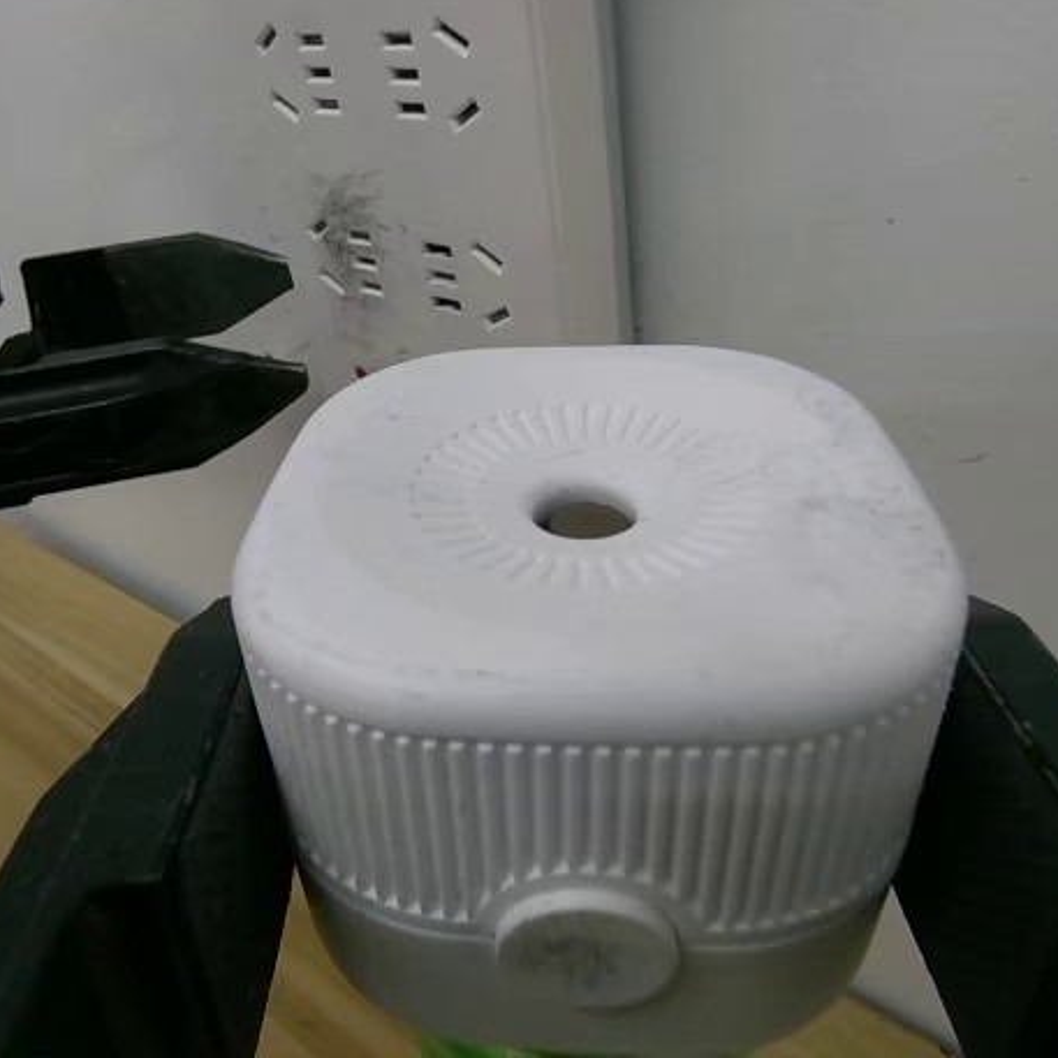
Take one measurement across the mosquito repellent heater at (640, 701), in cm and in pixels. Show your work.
Actual size: about 5.0 cm
Opposite edges: (255, 701), (948, 701)
Apparent size = 948 - 255 = 693 px
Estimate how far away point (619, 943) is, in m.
0.06
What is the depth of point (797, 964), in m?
0.07
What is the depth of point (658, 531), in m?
0.07
